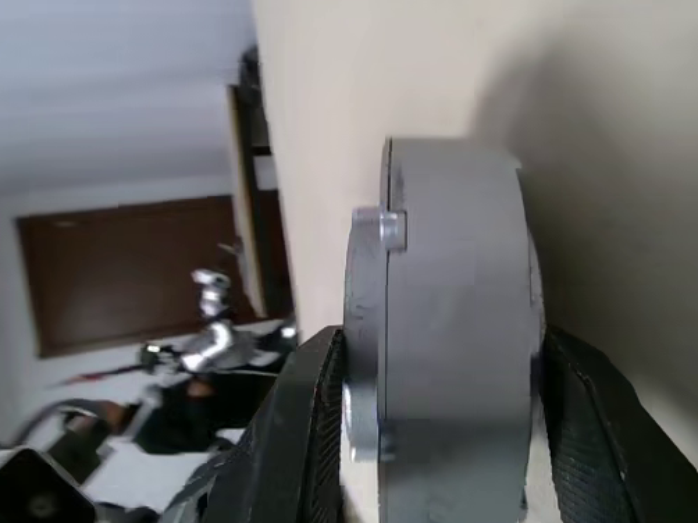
Calculate the distance from the surface at (424, 520) to the motor housing near (448, 348). I need it in inches. Reply in plain English.
Roughly 1.2 inches.
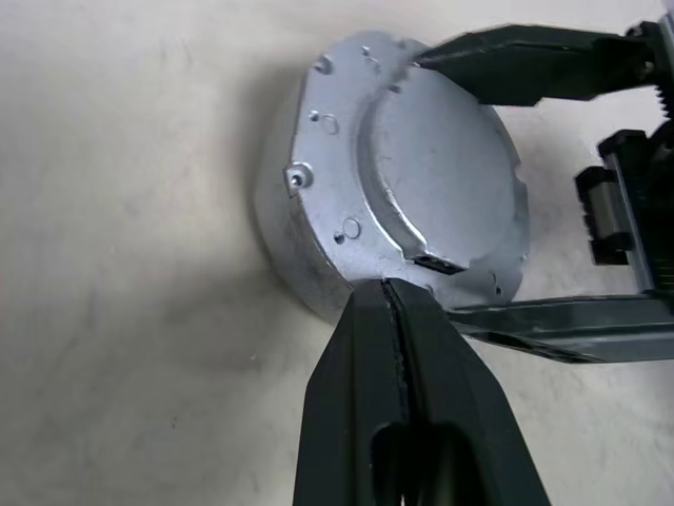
Calculate the distance from the surface at (461, 176) to the motor housing near (394, 190). I need it in inches. Reply in plain English.
Roughly 1.1 inches.
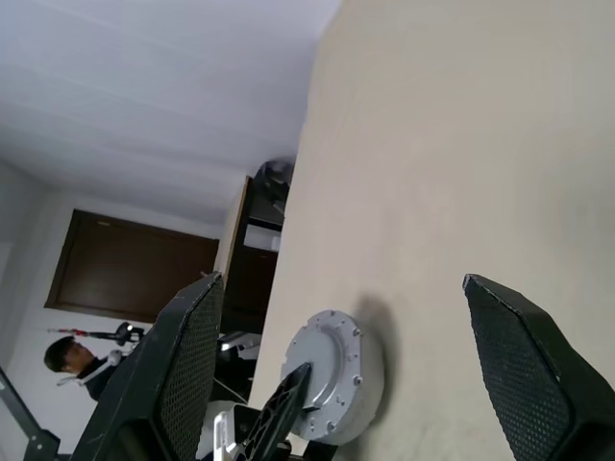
Calculate the distance from the surface at (354, 439) to the surface at (380, 387). I need it in inches. Reply in plain English.
Roughly 1.7 inches.
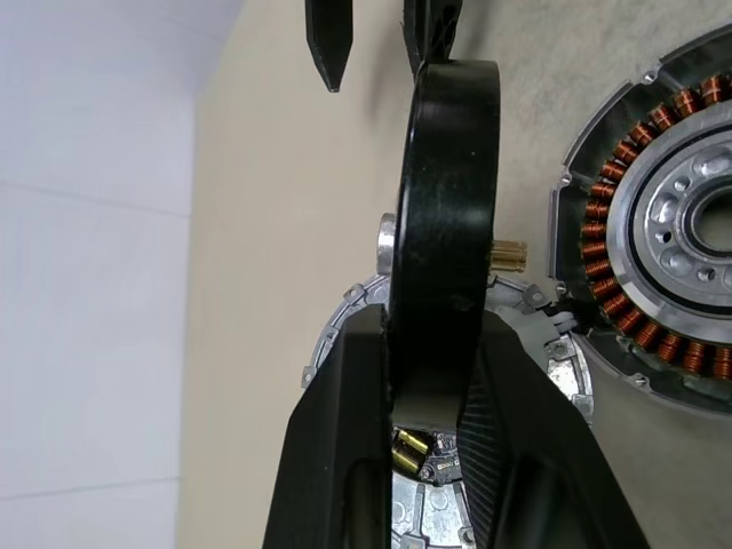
Calculate the distance from the thick black disc near (446, 229) to the surface at (516, 309). I need it in inches. Reply in plain English.
Roughly 3.3 inches.
